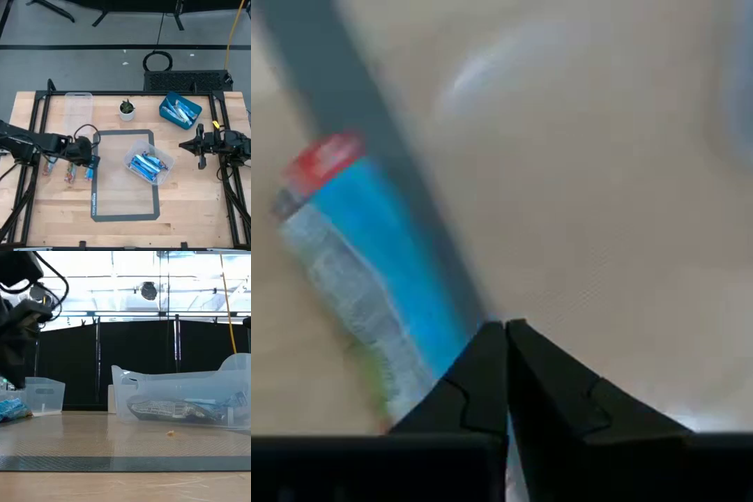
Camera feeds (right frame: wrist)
Compute the lateral displacement of the blue bar at x=363, y=272 from the center of the fingertips. Answer in centimetres. Number only. Count right as positive. -> -4
